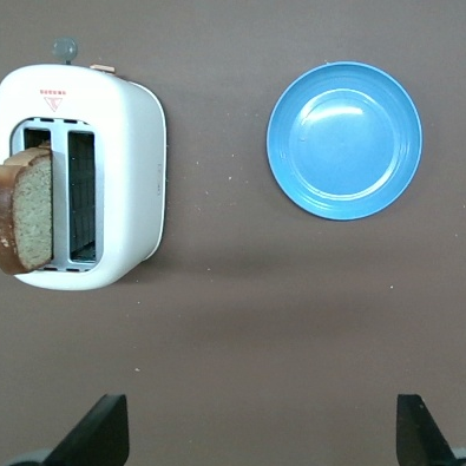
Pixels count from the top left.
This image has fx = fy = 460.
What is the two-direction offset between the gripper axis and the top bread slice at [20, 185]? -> Left 22.0cm, up 8.1cm.
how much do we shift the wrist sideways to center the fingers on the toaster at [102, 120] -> Left 17.2cm.
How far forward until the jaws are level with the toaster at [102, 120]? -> Roughly 28.3cm.
